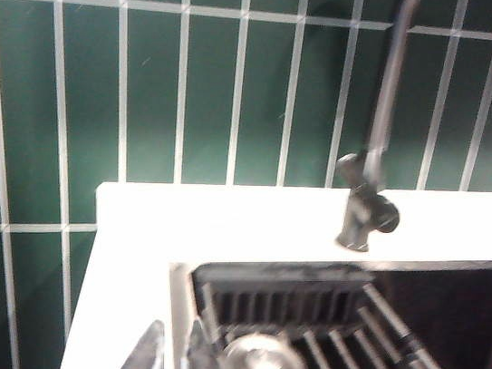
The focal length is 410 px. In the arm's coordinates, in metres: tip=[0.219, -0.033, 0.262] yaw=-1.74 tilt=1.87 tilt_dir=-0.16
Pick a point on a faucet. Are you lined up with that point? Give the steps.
Faucet: at (370, 212)
Where the gripper would land if lowered straight down: below the picture
Gap right in the picture ≈ 0.192 m
Gap up in the picture ≈ 0.386 m
Picture right, in the arm's axes = (cos(yaw), sin(yaw)) = (cos(-1.74), sin(-1.74)) = (-0.168, -0.986)
Picture up, in the arm's axes = (-sin(yaw), cos(yaw)) = (0.986, -0.168)
Move = gap right * picture right + gap up * picture up = 0.192 * (-0.168, -0.986) + 0.386 * (0.986, -0.168) = (0.348, -0.254) m
New position = tip + move = (0.219, -0.033) + (0.348, -0.254) = (0.567, -0.287) m
Length of the move = sqrt(0.348^2 + (-0.254)^2) = 0.431 m
Lined up (within 0.02 m)? 0.431 >= 0.02, so no
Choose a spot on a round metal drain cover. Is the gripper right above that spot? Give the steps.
Round metal drain cover: at (259, 360)
Where the gripper would land if lowered straight down: below the picture
Gap right in the picture ≈ 0.058 m
Gap up in the picture ≈ 0.288 m
Picture right, in the arm's axes = (cos(yaw), sin(yaw)) = (cos(-1.74), sin(-1.74)) = (-0.168, -0.986)
Picture up, in the arm's axes = (-sin(yaw), cos(yaw)) = (0.986, -0.168)
Move = gap right * picture right + gap up * picture up = 0.058 * (-0.168, -0.986) + 0.288 * (0.986, -0.168) = (0.274, -0.106) m
New position = tip + move = (0.219, -0.033) + (0.274, -0.106) = (0.493, -0.139) m
Length of the move = sqrt(0.274^2 + (-0.106)^2) = 0.294 m
Lined up (within 0.02 m)? 0.294 >= 0.02, so no
